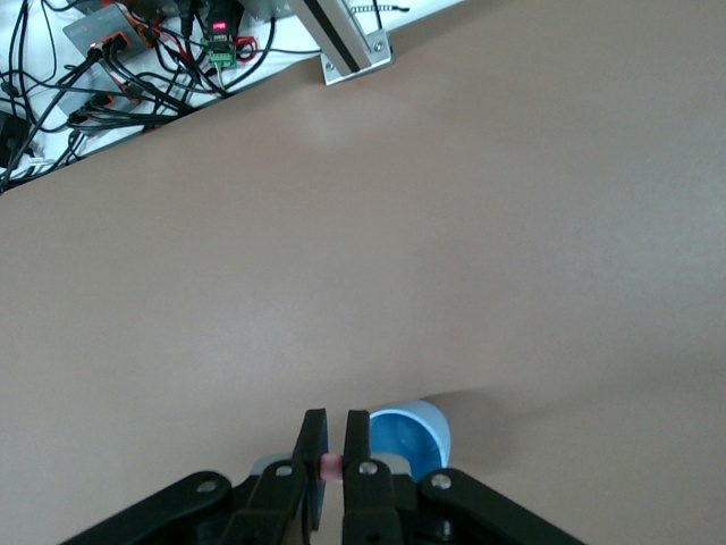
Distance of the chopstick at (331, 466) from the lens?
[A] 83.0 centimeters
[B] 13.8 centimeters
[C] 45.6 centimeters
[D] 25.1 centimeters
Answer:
B
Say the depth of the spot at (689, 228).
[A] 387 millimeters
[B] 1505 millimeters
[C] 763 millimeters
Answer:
A
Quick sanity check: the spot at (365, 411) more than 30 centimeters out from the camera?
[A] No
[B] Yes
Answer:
A
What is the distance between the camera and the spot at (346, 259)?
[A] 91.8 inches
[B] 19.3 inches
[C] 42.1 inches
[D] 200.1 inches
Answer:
B
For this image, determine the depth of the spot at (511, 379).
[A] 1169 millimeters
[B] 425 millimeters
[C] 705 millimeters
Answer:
B
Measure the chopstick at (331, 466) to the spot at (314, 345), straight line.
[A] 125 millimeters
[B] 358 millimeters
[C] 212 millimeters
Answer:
B
